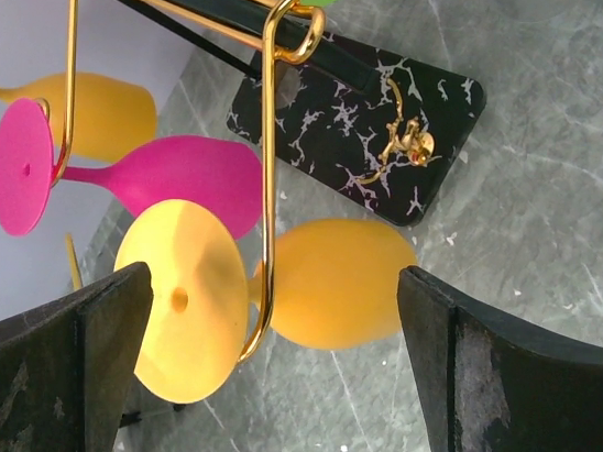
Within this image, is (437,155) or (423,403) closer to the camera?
(423,403)

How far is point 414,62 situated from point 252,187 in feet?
0.640

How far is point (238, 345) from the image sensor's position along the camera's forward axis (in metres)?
0.141

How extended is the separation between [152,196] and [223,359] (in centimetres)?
16.9

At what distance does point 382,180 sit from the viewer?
401 millimetres

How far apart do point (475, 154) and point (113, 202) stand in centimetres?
52.2

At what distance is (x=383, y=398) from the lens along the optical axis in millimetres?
406

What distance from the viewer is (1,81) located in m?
0.452

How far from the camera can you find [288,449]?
45.7cm

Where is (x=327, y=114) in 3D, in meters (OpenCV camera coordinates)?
(0.026, -0.113, 0.438)

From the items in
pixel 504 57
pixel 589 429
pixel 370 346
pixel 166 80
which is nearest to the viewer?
pixel 589 429

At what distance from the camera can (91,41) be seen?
0.487 meters

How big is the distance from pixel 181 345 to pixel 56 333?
0.074 metres

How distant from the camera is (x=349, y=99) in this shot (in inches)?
16.77

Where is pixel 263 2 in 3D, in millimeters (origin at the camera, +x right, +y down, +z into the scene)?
(-14, -80, 153)

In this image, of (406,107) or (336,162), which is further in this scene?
(336,162)

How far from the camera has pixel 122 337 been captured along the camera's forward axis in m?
0.122

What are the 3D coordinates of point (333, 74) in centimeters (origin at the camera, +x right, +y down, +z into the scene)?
(1.2, -5.8, 16.4)

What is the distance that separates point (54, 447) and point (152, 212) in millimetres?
95

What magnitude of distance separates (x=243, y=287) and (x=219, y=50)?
1.185ft

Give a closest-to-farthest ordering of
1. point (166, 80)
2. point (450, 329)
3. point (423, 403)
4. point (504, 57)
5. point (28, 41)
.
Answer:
point (450, 329) → point (423, 403) → point (504, 57) → point (28, 41) → point (166, 80)

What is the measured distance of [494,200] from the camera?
0.366m

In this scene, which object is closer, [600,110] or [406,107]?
[600,110]
